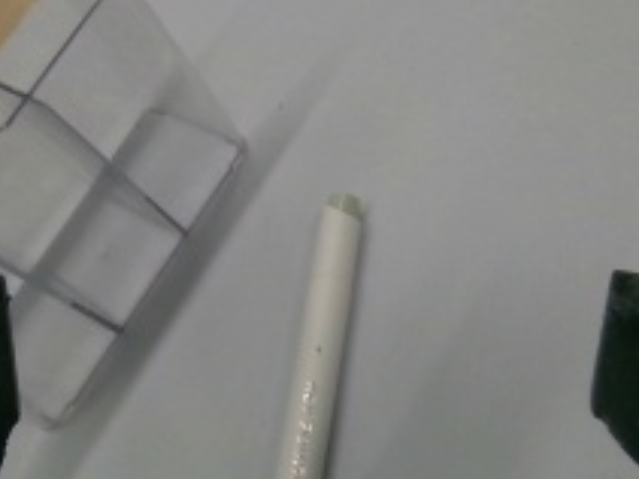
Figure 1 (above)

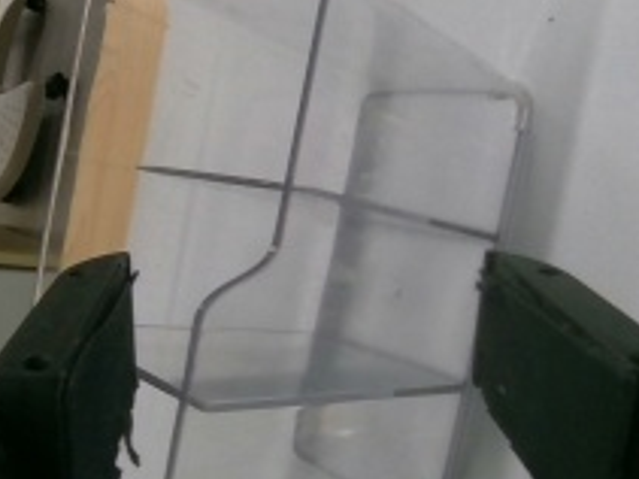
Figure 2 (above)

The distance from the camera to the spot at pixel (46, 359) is 68 mm.
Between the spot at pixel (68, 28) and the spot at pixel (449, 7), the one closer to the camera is the spot at pixel (449, 7).
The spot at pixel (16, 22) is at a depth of 1826 mm.
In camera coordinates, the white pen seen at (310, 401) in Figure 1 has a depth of 187 mm.
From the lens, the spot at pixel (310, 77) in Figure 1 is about 250 mm away.
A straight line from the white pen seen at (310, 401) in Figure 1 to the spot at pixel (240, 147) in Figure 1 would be 102 mm long.
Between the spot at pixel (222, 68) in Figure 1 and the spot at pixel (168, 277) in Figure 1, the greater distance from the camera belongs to the spot at pixel (222, 68) in Figure 1.
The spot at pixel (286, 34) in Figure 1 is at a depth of 264 mm.
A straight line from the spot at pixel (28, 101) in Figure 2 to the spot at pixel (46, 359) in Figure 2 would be 1701 mm long.
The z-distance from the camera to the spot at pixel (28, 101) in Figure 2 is 1576 mm.
